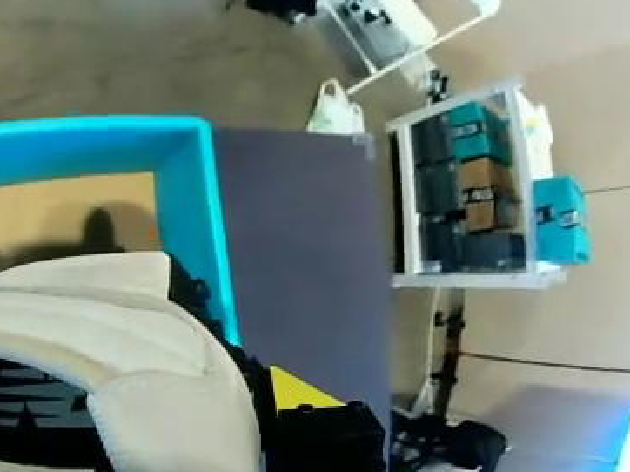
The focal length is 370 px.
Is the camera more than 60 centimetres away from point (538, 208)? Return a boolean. True
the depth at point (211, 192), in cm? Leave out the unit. 23.3
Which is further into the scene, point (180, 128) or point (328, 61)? point (328, 61)
